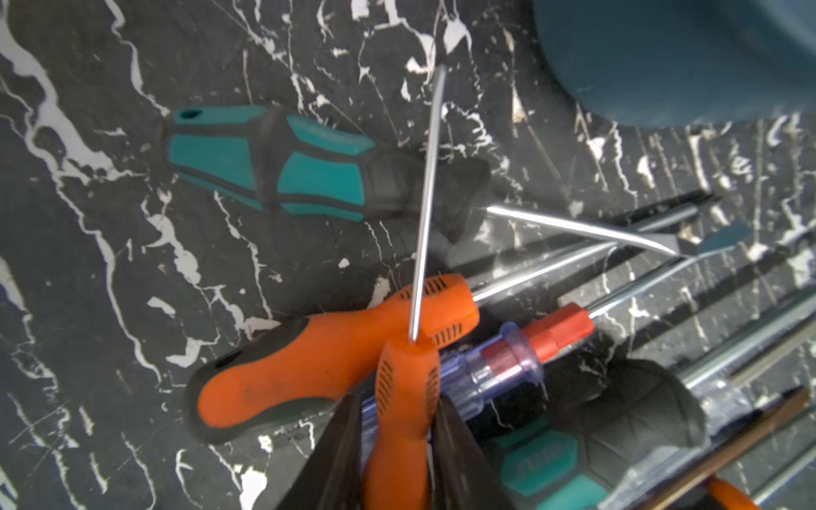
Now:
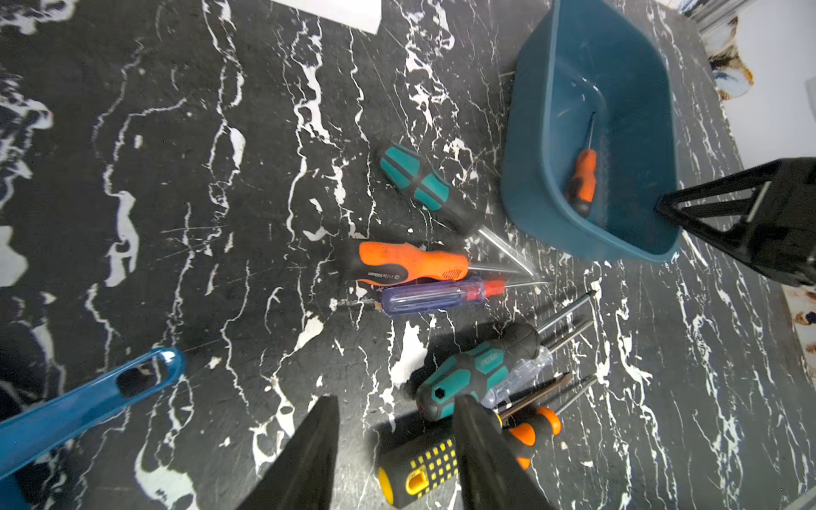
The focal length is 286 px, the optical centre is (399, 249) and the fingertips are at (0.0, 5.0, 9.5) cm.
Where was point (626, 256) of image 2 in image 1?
out of view
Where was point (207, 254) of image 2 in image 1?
[73, 447]
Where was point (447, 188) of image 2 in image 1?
[355, 164]
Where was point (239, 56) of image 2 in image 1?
out of view
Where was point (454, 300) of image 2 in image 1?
[462, 392]
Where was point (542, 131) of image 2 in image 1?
out of view
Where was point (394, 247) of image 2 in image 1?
[267, 370]
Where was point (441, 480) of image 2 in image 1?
out of view
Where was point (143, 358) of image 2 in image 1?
out of view
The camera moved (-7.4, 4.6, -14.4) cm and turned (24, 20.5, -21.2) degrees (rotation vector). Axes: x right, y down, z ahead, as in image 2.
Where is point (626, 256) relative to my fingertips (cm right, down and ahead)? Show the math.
In image 1: out of view, so can't triangulate
Depth by eye ≈ 23.2 cm
Right of the camera = (x - centre x) * depth / focal length = (626 - 399) * 23.2 / 286 = 18.4 cm
Down from the camera = (y - centre y) * depth / focal length = (256 - 249) * 23.2 / 286 = 0.6 cm
Offset = (right, down, depth) - fingertips = (18.4, 0.6, 23.2) - (0.0, 5.0, 9.5) = (18.4, -4.4, 13.7) cm
If I closed now, would that point be between the fingertips? no
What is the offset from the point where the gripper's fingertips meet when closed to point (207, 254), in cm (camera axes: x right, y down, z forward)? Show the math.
In image 1: (73, 447)
Lens distortion: small
Without the rotation = (73, 447) rotated by (-24, -20.5, 21.2) degrees = (-1441, 758)
Shift in x = -1441 - 207 = -1648 px
Pixels from centre = -1441 - 399 = -1840 px
Depth = (focal length * move right - pixels from centre * move ahead) / shift = (286 * (-7.4) - (-1840) * (-14.4)) / (-1648) = (-2116.4 - 26496) / (-1648) = -28612.4 / (-1648) = 17.4 cm
Right of the camera = (x - centre x) * depth / focal length = (207 - 399) * 17.4 / 286 = -11.7 cm
Down from the camera = (y - centre y) * depth / focal length = (254 - 249) * 17.4 / 286 = 0.3 cm
Offset = (right, down, depth) - fingertips = (-11.7, 0.3, 17.4) - (0.0, 5.0, 9.5) = (-11.7, -4.7, 7.9) cm
If I closed now, would that point be between the fingertips? no
